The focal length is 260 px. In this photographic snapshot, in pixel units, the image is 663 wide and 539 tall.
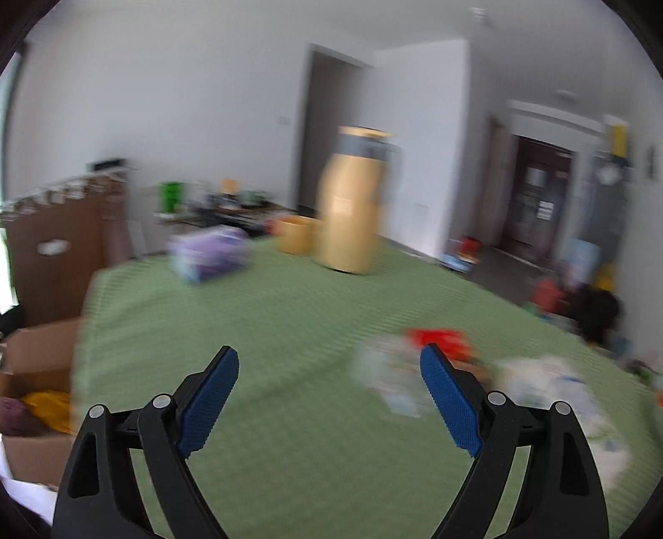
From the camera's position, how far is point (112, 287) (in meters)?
0.36

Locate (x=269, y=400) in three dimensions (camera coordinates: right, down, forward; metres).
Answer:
(-0.064, 0.133, 0.235)

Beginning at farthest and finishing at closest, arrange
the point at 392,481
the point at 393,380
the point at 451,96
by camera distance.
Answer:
the point at 451,96
the point at 393,380
the point at 392,481

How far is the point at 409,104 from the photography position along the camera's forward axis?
2.53 meters

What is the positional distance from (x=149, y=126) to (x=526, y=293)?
4.25 meters

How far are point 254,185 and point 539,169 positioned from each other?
4474mm

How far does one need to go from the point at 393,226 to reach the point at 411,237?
0.938 ft

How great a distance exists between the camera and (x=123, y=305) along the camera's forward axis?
32.8 centimetres

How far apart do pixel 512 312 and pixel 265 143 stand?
2621mm

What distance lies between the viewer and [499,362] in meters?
0.31

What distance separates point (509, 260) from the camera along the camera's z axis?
3.53m

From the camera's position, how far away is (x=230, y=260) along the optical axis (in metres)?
0.48

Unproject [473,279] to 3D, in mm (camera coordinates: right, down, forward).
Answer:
(1590, 103, 2607)

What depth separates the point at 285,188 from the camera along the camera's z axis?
2.78 meters

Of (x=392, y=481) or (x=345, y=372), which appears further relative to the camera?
(x=345, y=372)

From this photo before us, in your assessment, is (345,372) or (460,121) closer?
(345,372)

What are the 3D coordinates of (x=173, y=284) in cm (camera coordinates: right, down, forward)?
(-29.3, 2.5, 41.8)

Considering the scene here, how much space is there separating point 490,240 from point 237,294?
4728 mm

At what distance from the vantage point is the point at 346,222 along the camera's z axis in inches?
20.52

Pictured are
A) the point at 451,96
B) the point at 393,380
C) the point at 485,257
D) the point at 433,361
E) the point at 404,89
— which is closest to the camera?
the point at 433,361

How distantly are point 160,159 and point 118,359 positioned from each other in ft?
7.45

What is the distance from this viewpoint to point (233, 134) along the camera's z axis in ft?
7.04

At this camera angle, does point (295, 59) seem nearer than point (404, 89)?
Yes
